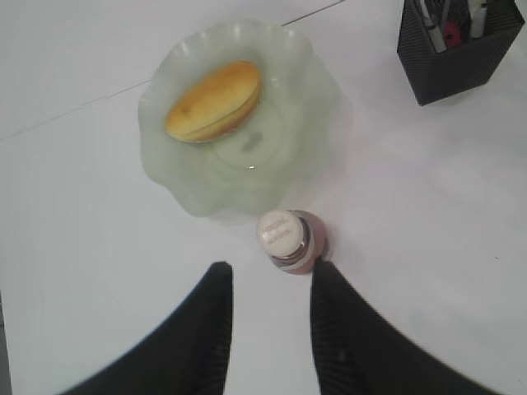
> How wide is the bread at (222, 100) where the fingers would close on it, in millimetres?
about 61 millimetres
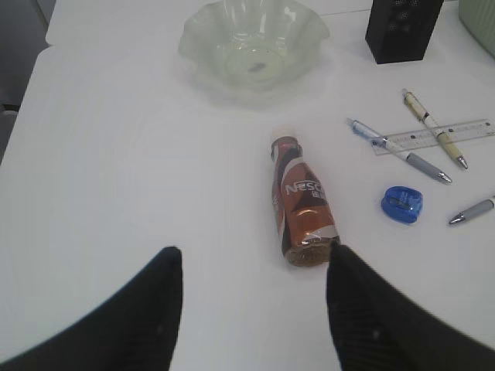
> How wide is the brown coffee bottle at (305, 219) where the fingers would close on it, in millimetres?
about 55 millimetres
